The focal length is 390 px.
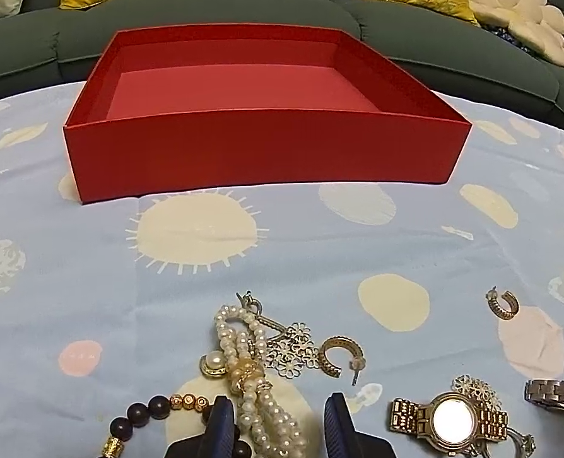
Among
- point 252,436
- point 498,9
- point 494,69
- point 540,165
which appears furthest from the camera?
point 498,9

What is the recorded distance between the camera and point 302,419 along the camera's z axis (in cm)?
12.5

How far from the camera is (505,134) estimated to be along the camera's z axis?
369mm

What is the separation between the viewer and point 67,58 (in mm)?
742

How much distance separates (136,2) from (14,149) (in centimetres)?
79.0

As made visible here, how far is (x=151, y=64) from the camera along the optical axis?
1.218 feet

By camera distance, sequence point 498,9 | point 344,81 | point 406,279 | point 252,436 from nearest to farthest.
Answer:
point 252,436
point 406,279
point 344,81
point 498,9

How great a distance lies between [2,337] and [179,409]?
90mm

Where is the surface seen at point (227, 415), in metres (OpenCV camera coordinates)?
(-0.016, 0.052, 0.101)

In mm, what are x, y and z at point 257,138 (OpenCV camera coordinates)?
(-13, -49, 205)

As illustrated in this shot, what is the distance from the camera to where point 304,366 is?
5.58 inches

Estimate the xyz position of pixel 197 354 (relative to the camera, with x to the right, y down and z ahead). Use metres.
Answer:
(-0.033, 0.047, 0.141)

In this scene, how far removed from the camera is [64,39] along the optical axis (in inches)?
28.81

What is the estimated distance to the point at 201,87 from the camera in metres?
0.34

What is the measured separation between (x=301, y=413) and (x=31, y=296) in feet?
0.43

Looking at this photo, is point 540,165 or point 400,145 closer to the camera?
point 400,145

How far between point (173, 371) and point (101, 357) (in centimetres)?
3.1

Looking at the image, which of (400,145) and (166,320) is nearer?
(166,320)

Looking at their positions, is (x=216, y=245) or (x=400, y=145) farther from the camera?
(x=400, y=145)

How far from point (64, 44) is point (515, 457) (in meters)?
1.00

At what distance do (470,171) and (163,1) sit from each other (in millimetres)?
876

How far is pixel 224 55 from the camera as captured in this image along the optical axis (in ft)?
1.26

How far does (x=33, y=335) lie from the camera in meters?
0.14
